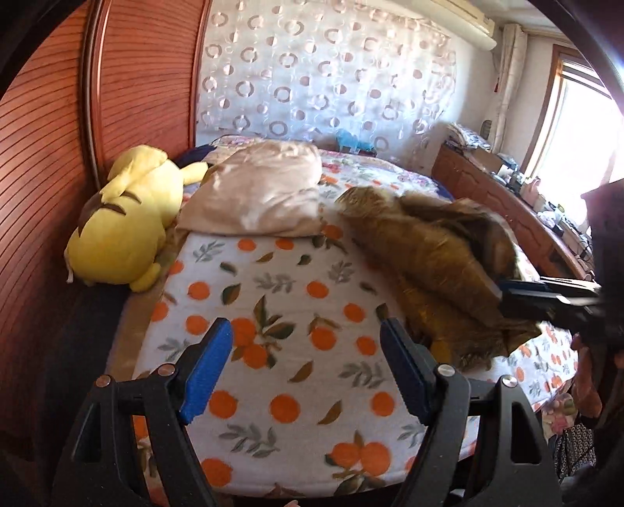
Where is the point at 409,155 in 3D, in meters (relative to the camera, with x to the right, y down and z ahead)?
(0.974, -1.021, 1.969)

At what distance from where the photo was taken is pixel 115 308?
1.268ft

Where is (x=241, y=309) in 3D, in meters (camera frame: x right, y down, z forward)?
(-0.052, 0.037, 0.187)

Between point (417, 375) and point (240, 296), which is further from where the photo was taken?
point (240, 296)

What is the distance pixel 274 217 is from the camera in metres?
0.247

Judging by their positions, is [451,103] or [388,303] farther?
[451,103]

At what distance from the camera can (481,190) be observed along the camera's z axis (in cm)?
145.7

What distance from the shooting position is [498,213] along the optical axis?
128.9cm

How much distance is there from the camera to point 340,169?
118.2 centimetres

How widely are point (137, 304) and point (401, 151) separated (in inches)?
89.38

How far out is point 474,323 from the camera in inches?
6.96

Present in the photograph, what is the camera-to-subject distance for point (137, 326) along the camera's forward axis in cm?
38.1

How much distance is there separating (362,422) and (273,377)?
70mm

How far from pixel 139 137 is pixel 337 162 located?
38.91 inches

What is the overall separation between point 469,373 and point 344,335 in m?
0.138

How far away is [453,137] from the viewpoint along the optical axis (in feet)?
5.674

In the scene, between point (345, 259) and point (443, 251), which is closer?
point (443, 251)

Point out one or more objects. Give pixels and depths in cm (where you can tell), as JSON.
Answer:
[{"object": "wooden cabinet", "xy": [502, 199], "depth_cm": 124.2}, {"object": "cream pillow", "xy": [261, 195], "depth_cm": 25.9}, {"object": "yellow plush toy", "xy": [125, 226], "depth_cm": 36.3}, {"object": "orange-print bedsheet", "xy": [280, 296], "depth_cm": 20.4}, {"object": "gold-brown patterned garment", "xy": [429, 265], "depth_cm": 19.9}, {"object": "ribbed wooden wardrobe", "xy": [46, 156]}]
